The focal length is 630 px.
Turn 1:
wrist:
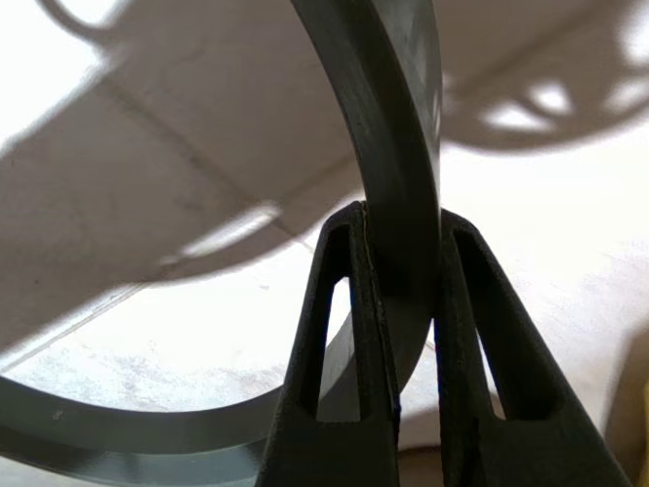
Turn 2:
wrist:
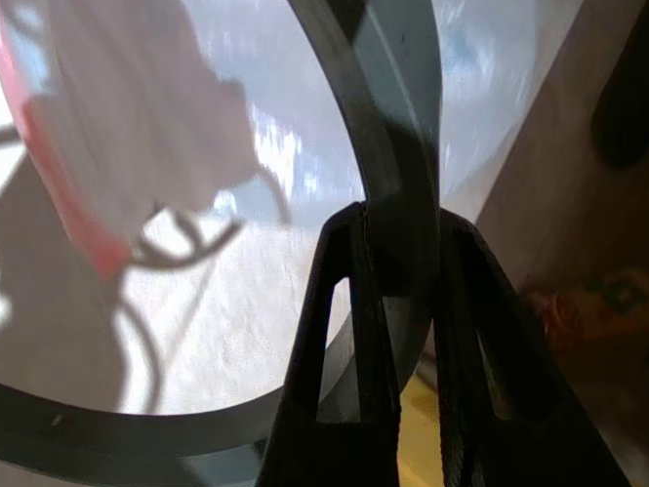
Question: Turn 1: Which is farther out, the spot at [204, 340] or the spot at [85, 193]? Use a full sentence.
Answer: Of the two, the spot at [204, 340] and the spot at [85, 193], the farther is the spot at [204, 340].

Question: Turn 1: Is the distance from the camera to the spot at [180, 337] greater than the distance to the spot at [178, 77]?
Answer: yep

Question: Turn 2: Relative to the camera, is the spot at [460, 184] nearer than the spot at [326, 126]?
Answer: nope

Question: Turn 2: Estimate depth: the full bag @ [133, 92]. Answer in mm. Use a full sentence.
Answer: The full bag @ [133, 92] is at a depth of 353 millimetres.

